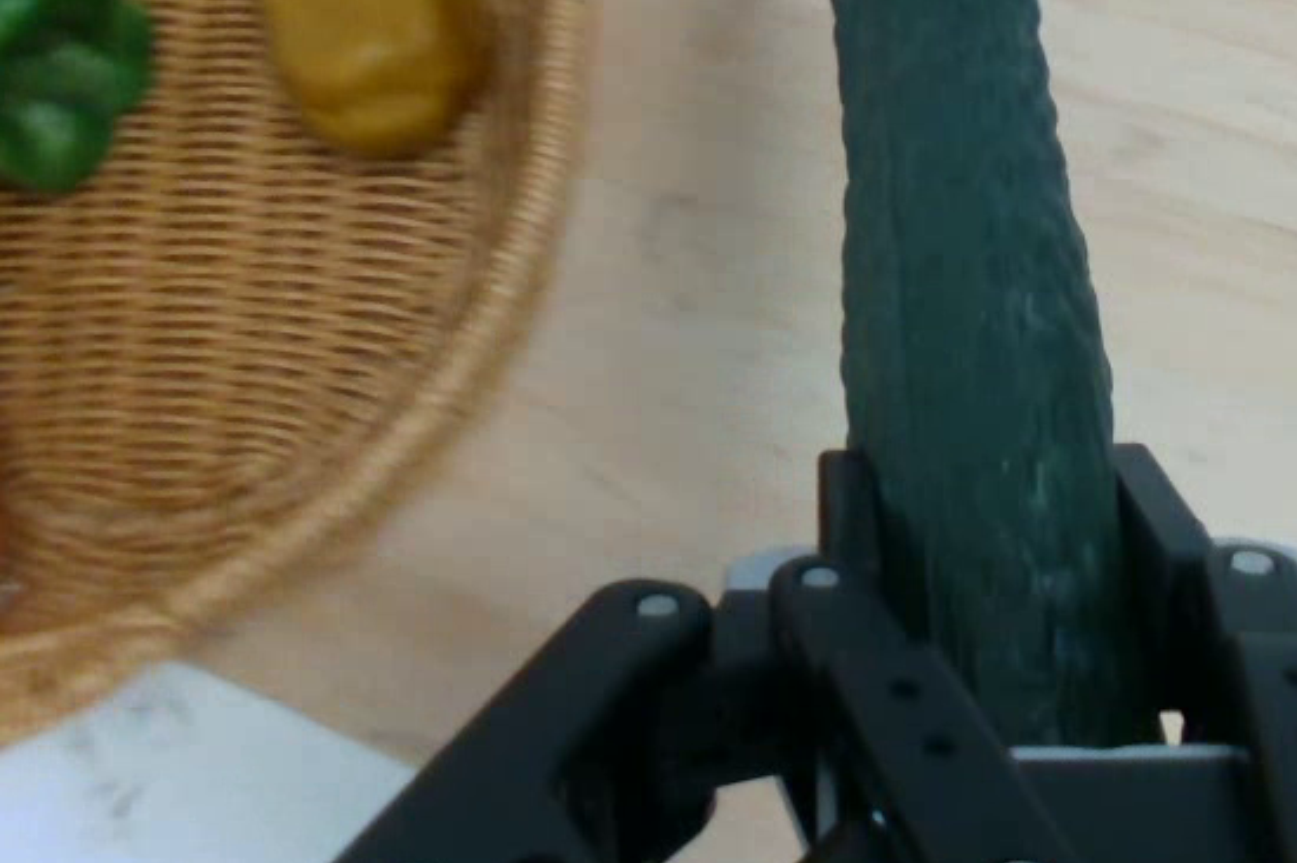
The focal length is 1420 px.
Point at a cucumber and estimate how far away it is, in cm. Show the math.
Position in the image: (977, 373)
Edges: (846, 290), (1086, 258)
Size in the image = √((1086 − 846)² + (290 − 258)²) = 242 px
Actual size ≈ 3.2 cm
Distance from the camera = focal length × actual size / size in the image = 1420 × 3.2 / 242 = 18.8 cm
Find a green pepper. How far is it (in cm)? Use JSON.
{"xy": [76, 38], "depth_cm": 39.4}
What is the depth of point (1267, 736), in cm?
11.2
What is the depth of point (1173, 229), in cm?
39.5
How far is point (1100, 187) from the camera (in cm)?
40.2
